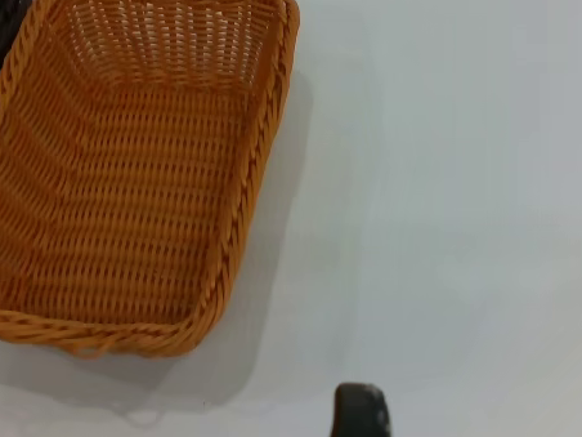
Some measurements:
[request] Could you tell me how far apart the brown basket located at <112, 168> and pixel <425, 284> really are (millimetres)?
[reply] 249 mm
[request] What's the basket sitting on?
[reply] a white surface
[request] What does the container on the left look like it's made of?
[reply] It looks like woven wicker or a wicker-style plastic.
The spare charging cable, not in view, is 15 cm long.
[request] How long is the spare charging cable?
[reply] The spare charging cable is 15 cm long.
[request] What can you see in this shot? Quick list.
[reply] brown basket, white surface, dark gripper tip
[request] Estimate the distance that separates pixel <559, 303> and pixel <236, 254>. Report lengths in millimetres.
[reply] 216 mm
